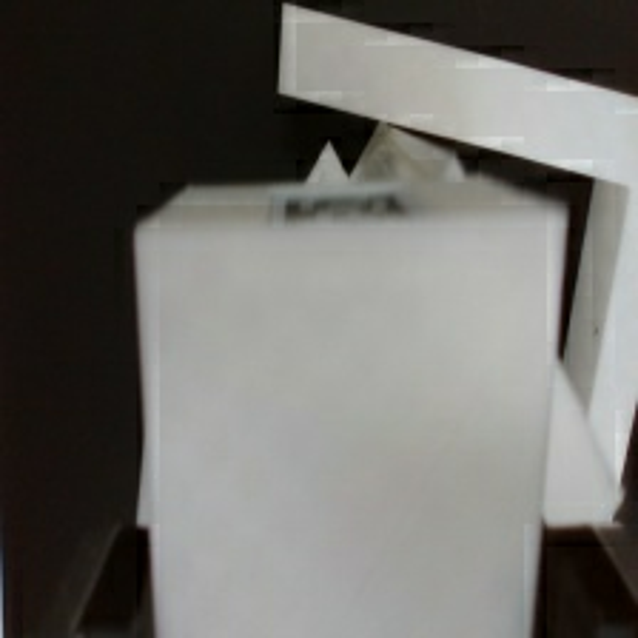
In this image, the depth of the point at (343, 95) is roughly 19.3 centimetres.
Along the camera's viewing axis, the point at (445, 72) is 19.0 centimetres out.
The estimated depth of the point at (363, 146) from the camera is 22.3 centimetres.
